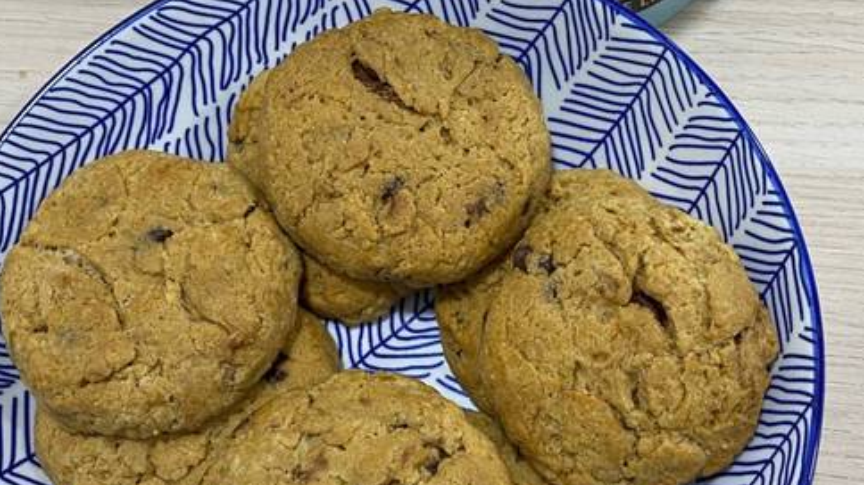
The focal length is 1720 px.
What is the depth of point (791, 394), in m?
0.432
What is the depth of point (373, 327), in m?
0.494
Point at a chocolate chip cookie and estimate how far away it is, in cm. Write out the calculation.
Pixel: (623, 343)
Endpoints: (559, 179), (681, 482)
Span in pixels = √((681 − 559)² + (482 − 179)²) = 327 px
Physical span ≈ 8.1 cm
Depth = focal length × physical span / span in pixels = 1720 × 8.1 / 327 = 42.6 cm
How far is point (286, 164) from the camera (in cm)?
44.1
